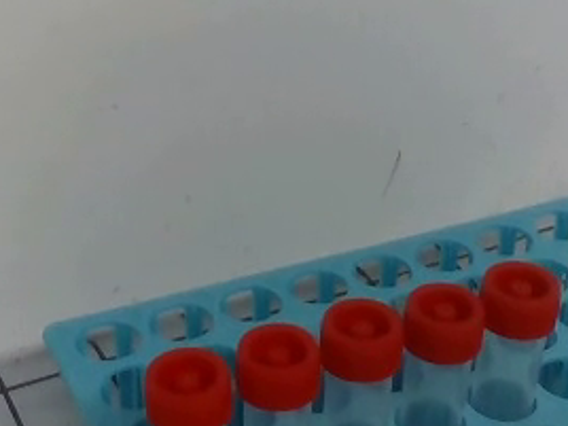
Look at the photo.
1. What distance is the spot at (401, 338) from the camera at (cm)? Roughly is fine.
46 cm
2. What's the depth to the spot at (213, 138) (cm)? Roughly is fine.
60 cm
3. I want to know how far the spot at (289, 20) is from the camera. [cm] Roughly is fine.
59 cm
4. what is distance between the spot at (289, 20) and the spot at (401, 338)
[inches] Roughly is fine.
7 in
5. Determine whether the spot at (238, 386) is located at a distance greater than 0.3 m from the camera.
yes
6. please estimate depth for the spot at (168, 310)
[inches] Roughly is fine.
23 in
